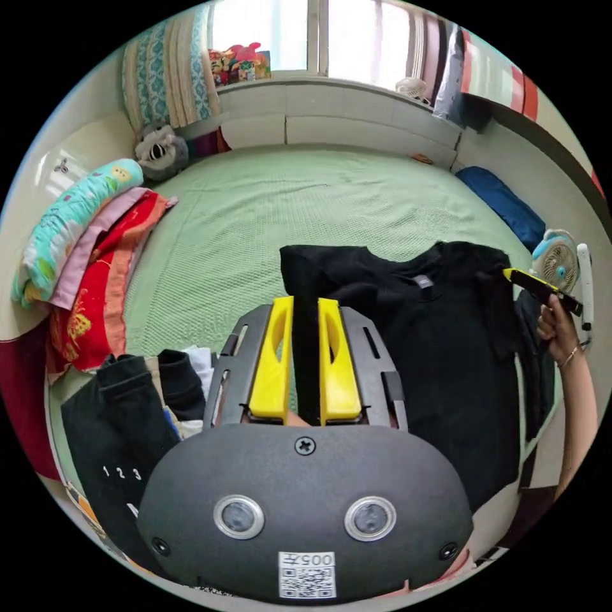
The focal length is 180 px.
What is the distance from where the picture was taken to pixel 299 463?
0.042m

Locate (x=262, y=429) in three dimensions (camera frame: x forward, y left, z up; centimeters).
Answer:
(5.0, 1.5, -3.9)

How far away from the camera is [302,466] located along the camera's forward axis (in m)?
0.041

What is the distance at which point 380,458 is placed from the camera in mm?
42

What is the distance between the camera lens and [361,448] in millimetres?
45

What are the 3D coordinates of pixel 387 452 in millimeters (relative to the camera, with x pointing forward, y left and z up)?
(44, -25, -45)

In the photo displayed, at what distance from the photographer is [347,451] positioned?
0.045m

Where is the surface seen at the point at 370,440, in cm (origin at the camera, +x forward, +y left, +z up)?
(4.7, -2.0, -4.2)

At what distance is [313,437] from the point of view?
4.9 cm

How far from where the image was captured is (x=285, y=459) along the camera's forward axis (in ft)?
0.141

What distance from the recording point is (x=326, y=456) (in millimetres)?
44

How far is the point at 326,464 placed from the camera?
0.137 feet
